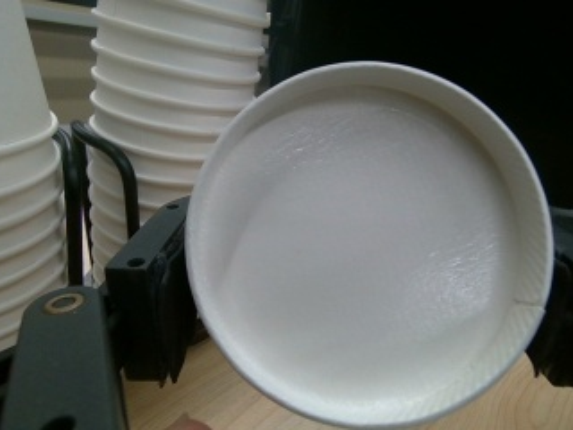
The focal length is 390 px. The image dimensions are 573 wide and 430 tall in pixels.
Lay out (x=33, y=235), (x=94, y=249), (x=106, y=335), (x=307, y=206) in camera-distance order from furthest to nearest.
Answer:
(x=94, y=249) > (x=33, y=235) > (x=307, y=206) > (x=106, y=335)

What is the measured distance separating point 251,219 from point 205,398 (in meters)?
0.178

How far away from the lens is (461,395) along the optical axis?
0.236ft

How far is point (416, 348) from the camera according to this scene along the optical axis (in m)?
0.079

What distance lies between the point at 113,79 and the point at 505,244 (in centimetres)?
18.2

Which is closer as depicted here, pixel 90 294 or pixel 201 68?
pixel 90 294

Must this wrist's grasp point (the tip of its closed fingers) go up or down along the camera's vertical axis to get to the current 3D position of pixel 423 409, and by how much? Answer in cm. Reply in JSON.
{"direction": "down", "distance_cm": 3.0}

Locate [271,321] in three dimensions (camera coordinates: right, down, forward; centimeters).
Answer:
(-0.3, 2.3, 8.4)

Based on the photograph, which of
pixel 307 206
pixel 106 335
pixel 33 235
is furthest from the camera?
pixel 33 235

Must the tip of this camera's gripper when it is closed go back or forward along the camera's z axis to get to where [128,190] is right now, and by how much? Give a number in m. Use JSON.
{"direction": "forward", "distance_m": 0.084}

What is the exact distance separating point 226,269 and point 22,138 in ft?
0.381

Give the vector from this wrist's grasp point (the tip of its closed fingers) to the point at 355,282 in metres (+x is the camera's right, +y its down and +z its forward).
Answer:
(0.001, 0.007, -0.029)

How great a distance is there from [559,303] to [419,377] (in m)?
0.032

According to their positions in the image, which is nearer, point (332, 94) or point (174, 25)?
point (332, 94)

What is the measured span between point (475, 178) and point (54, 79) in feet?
5.334

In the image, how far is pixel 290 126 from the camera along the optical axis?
0.275ft

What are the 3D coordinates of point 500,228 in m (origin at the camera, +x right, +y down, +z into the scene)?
(0.046, 0.003, 0.082)

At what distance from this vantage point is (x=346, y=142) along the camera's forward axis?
0.277ft

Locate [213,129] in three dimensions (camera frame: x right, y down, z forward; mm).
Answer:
(-37, -43, 200)

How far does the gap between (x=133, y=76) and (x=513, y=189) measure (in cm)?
16.8

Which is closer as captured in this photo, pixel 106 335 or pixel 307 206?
pixel 106 335

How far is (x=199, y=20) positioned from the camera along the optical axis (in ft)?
0.568

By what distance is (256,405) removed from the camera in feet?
0.741

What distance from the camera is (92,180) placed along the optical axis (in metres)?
0.218

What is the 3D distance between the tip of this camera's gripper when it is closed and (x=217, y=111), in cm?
11.3

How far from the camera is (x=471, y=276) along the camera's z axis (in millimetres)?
82

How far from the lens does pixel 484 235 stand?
0.083 meters
